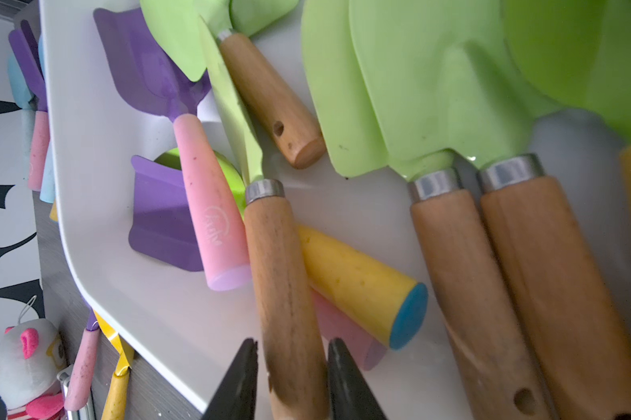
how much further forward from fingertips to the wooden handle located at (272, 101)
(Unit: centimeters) ~7.1 cm.
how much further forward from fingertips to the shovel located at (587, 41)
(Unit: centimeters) ~2.5 cm.
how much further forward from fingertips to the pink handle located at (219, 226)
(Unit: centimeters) ~4.6 cm.
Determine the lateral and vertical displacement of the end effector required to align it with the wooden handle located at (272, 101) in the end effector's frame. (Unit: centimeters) Left: 1.3 cm and up: 6.9 cm.
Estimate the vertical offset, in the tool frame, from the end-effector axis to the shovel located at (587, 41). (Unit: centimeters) Up: 9.1 cm.
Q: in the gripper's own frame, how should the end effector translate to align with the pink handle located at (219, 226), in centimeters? Left: 3.9 cm and up: 1.9 cm.
